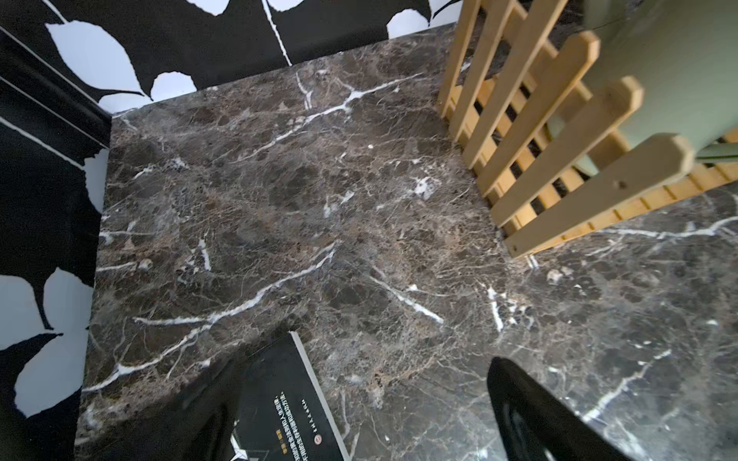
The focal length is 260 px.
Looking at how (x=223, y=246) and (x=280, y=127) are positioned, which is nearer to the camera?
(x=223, y=246)

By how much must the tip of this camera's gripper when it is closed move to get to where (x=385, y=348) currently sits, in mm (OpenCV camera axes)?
(23, 64, 158)

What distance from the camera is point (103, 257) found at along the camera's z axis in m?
0.307

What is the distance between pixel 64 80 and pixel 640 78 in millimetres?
616

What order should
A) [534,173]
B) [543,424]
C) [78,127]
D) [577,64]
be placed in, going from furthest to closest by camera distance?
1. [78,127]
2. [534,173]
3. [577,64]
4. [543,424]

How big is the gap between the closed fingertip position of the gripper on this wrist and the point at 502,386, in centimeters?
4.8

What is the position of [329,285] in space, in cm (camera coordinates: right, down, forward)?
(-3.5, 6.2, 27.8)

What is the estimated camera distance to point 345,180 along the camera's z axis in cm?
32.0

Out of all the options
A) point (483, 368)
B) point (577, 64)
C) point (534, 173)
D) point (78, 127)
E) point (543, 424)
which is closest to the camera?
point (543, 424)

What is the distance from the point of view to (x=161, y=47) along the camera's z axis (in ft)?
1.100

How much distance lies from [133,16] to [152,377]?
37.9cm

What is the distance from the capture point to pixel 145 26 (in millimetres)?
312

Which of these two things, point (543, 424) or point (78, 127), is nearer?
point (543, 424)

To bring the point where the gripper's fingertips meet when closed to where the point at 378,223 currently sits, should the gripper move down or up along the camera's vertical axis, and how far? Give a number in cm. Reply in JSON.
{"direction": "up", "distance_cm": 5.1}

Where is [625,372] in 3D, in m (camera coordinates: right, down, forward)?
(0.237, 0.126, 0.232)

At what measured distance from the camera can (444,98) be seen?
323mm

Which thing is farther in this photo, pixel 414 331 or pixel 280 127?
pixel 280 127

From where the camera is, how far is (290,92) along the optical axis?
1.234ft

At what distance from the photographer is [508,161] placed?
0.237 metres

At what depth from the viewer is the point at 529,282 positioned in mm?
264

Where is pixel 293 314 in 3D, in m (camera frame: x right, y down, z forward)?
(-0.072, 0.089, 0.270)

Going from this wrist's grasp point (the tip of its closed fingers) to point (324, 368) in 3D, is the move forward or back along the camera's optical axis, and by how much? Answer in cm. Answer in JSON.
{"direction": "forward", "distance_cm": 15.5}

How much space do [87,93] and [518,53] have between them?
0.528 metres

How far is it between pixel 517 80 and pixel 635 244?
218 mm

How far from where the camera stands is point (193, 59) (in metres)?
0.359

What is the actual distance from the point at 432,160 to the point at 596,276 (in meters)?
0.203

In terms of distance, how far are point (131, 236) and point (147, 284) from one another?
0.215 feet
